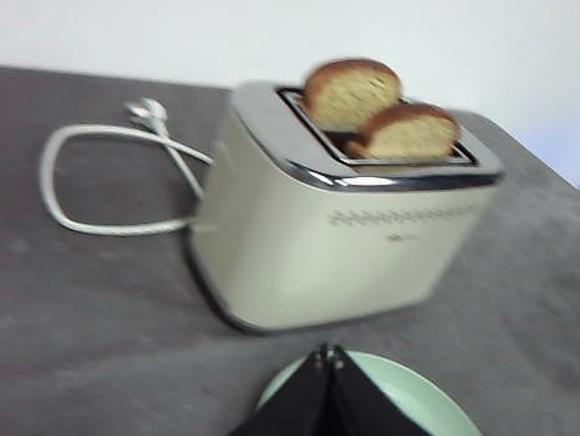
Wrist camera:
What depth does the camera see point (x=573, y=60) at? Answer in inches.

50.2 in

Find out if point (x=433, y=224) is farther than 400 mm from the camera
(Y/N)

Y

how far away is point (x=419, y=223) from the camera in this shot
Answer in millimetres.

475 mm

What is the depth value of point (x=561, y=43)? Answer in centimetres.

121.6 cm

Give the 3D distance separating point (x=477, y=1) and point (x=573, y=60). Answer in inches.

15.2 in

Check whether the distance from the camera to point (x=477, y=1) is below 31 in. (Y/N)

N

